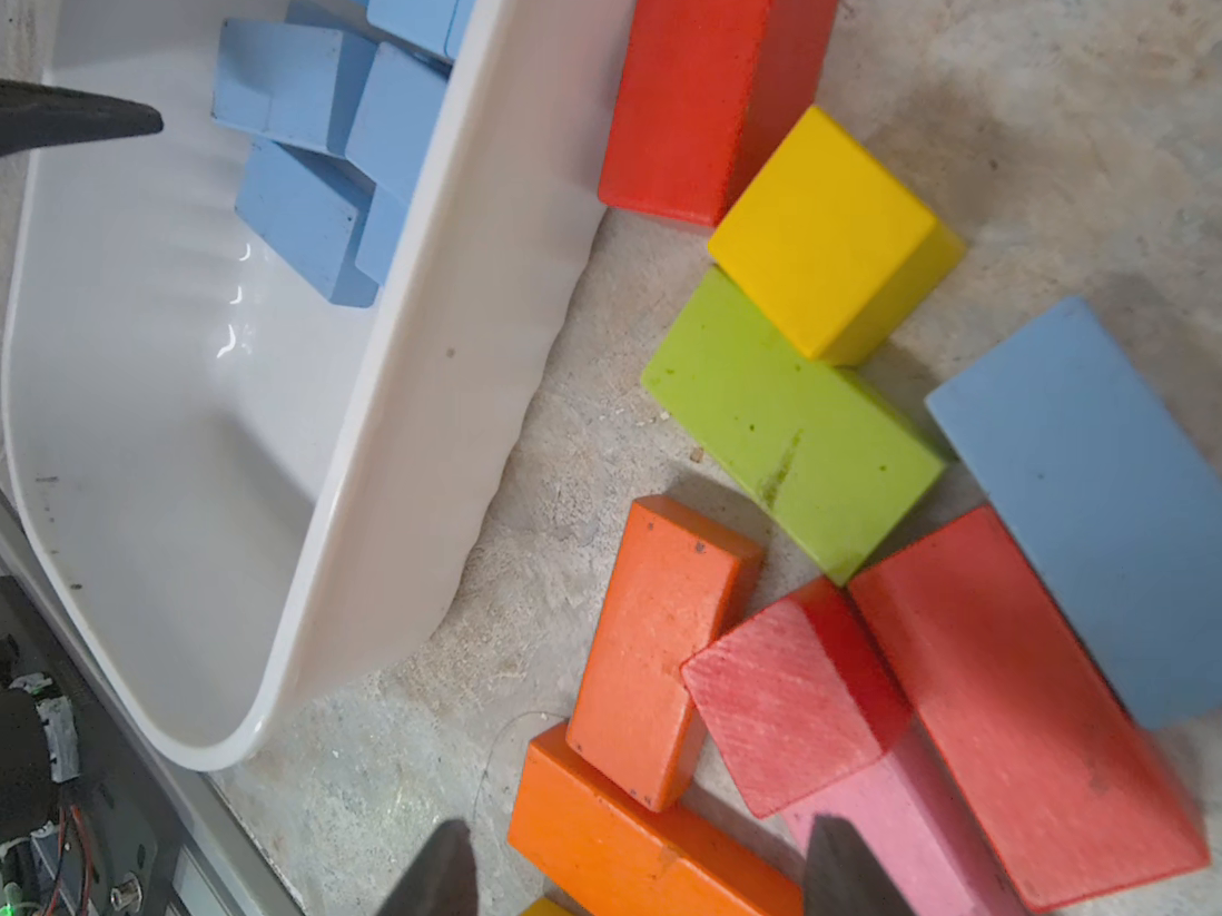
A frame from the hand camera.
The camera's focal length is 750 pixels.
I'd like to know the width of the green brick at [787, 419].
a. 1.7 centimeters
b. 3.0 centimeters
b.
